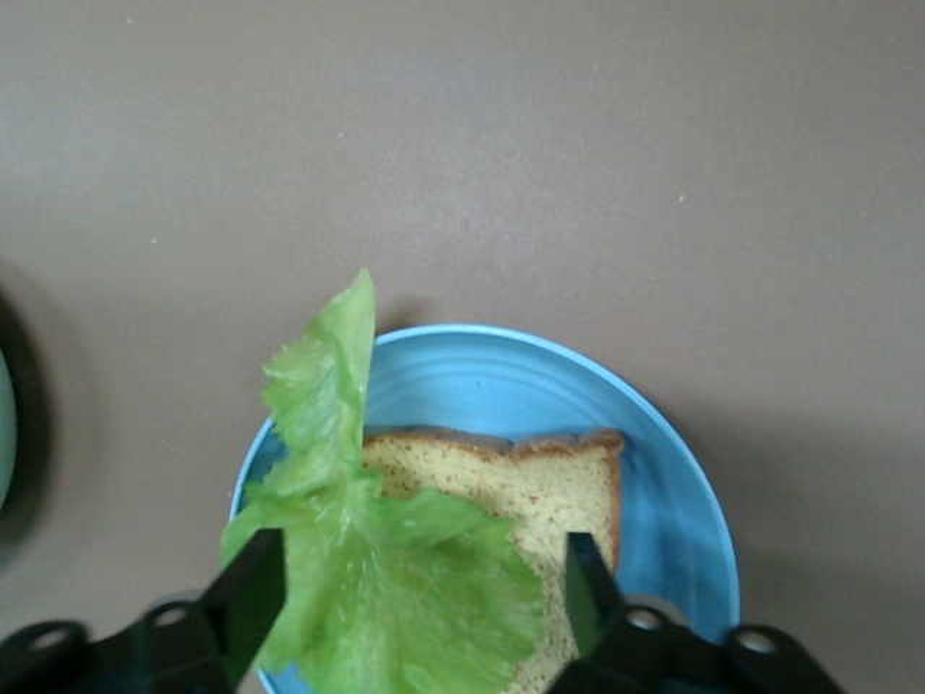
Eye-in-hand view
If the gripper's shell got scuffed by the bread located at (551, 483), which side, left or right in the camera's view, would the scuff most likely be on?
1) left
2) right
2
In a Cartesian frame with y pointing up over the image, would subtracting the y of the bread located at (551, 483) from the y of the lettuce located at (415, 599) give a positive or negative number?
1) negative
2) positive
1
